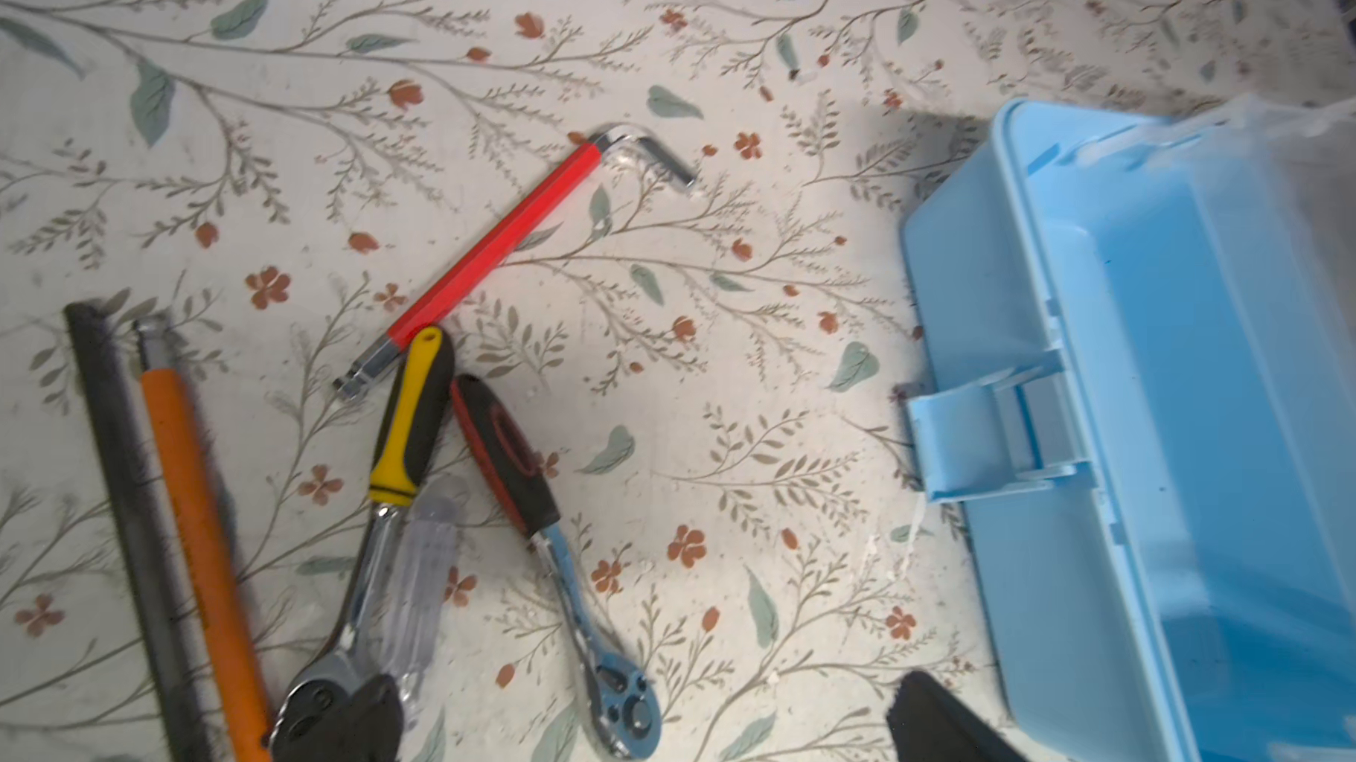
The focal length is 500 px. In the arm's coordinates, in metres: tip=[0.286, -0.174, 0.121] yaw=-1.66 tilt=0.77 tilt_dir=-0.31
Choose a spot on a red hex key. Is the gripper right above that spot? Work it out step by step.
Red hex key: at (496, 254)
Going straight down, the gripper lands at: (588, 642)
Gap right in the image ≈ -0.043 m
Gap up in the image ≈ 0.147 m
Image right, in the arm's axes = (cos(yaw), sin(yaw)) = (cos(-1.66), sin(-1.66)) = (-0.089, -0.996)
Image up, in the arm's axes = (-sin(yaw), cos(yaw)) = (0.996, -0.089)
Move = gap right × image right + gap up × image up = -0.043 × (-0.089, -0.996) + 0.147 × (0.996, -0.089) = (0.150, 0.030) m
Target = tip + move = (0.286, -0.174) + (0.150, 0.030) = (0.436, -0.144) m
Distance to move = √(0.150² + 0.030²) = 0.153 m
Lined up (within 0.02 m)? 0.153 ≥ 0.02, so no
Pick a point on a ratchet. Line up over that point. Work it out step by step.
Ratchet: at (551, 557)
Going straight down, the gripper lands at: (588, 642)
Gap right in the image ≈ -0.015 m
Gap up in the image ≈ 0.028 m
Image right, in the arm's axes = (cos(yaw), sin(yaw)) = (cos(-1.66), sin(-1.66)) = (-0.089, -0.996)
Image up, in the arm's axes = (-sin(yaw), cos(yaw)) = (0.996, -0.089)
Move = gap right × image right + gap up × image up = -0.015 × (-0.089, -0.996) + 0.028 × (0.996, -0.089) = (0.029, 0.012) m
Target = tip + move = (0.286, -0.174) + (0.029, 0.012) = (0.315, -0.162) m
Distance to move = √(0.029² + 0.012²) = 0.031 m
Already lined up (within 0.02 m)? 0.031 ≥ 0.02, so no
